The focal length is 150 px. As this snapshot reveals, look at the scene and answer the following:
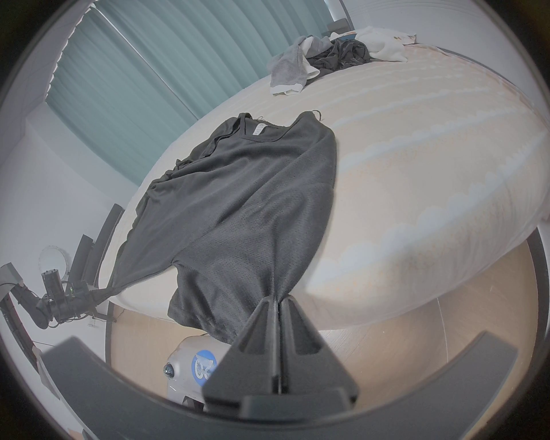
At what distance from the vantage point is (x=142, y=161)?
1634 mm

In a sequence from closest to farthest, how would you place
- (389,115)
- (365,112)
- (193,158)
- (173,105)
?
1. (389,115)
2. (365,112)
3. (193,158)
4. (173,105)

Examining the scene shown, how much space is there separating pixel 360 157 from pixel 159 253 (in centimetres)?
29.2

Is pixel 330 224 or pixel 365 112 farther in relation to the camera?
pixel 365 112

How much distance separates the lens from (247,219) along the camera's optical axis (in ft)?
0.422

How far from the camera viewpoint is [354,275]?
0.085m

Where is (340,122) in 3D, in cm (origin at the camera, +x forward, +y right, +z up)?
(15.7, 8.2, 12.2)

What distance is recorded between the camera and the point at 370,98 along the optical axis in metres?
0.159

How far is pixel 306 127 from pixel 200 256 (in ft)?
0.612

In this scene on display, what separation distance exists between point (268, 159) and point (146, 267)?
0.262m

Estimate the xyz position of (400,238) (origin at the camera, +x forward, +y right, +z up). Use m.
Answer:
(0.077, 0.081, -0.012)

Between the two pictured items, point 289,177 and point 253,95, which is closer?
point 289,177

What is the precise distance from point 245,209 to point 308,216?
0.212ft

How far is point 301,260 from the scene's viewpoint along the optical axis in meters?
0.095

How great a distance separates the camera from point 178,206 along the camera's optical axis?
0.805 feet

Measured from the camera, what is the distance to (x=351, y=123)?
147 millimetres

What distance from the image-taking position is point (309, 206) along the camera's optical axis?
0.344 feet

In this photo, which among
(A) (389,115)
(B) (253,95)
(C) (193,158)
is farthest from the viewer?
(B) (253,95)

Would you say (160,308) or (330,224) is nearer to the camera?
(330,224)

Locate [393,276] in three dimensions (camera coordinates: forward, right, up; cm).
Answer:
(7.6, 7.6, -3.6)

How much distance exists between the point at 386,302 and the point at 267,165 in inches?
6.87

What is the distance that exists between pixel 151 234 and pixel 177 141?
3.731ft

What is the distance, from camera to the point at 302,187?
0.116m
